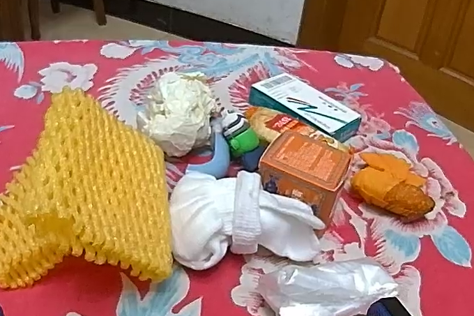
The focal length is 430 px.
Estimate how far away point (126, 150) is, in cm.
21.4
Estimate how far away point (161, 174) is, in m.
0.233
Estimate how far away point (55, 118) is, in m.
0.185
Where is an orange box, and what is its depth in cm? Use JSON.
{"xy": [301, 167], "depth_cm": 24.6}
